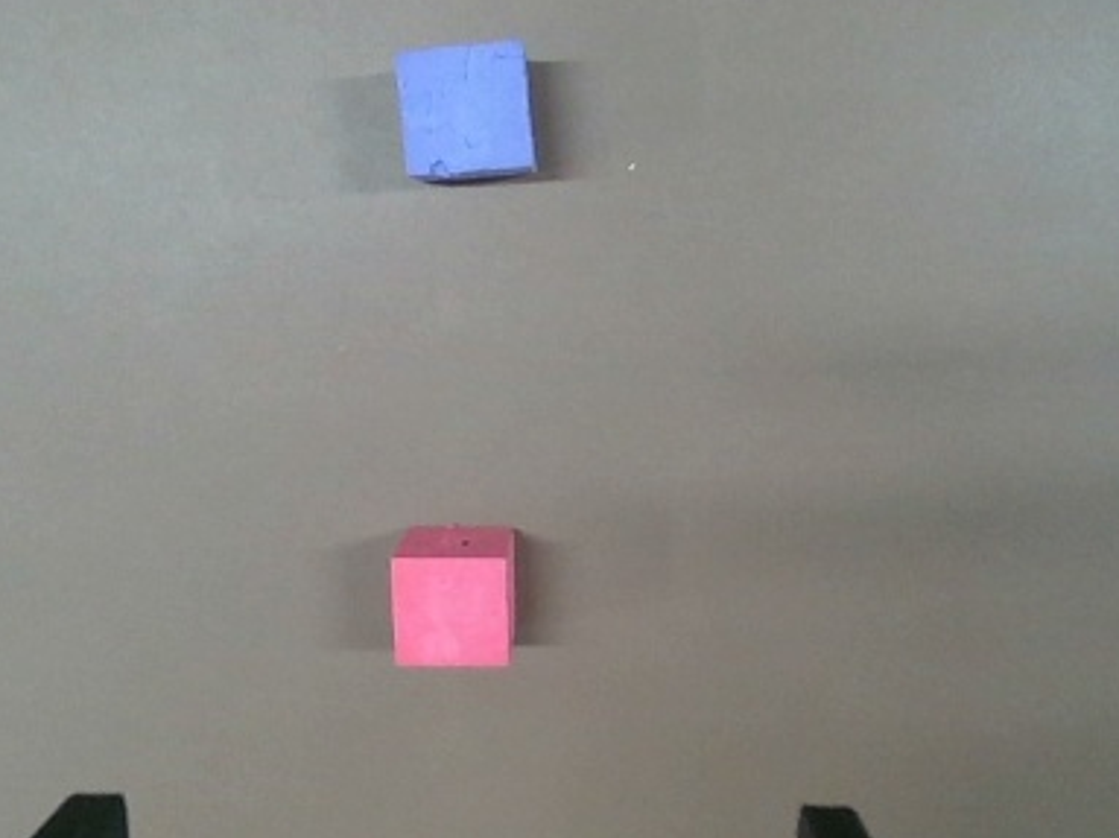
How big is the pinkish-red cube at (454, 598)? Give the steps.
Physical span ≈ 7.6 cm
Edge pixels: (454, 527), (454, 667)
Apparent span = 667 - 527 = 140 px
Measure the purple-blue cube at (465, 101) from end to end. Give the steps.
Physical span ≈ 6.4 cm
Edge pixels: (460, 43), (473, 180)
Apparent span = √((473 - 460)² + (180 - 43)²) = 138 px
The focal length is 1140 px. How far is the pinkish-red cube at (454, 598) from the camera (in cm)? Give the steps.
Depth = focal length · physical span / apparent span = 1140 · 7.6 / 140 = 61.9 cm
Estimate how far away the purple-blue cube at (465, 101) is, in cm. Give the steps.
Depth = focal length · physical span / apparent span = 1140 · 6.4 / 138 = 52.9 cm
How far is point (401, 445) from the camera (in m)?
0.630
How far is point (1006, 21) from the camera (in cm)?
57.9
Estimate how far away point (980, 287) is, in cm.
60.4
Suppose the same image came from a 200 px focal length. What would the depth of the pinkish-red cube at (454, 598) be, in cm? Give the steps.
Depth = focal length · physical span / apparent span = 200 · 7.6 / 140 = 10.9 cm
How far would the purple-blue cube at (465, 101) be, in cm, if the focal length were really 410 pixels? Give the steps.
Depth = focal length · physical span / apparent span = 410 · 6.4 / 138 = 19.0 cm
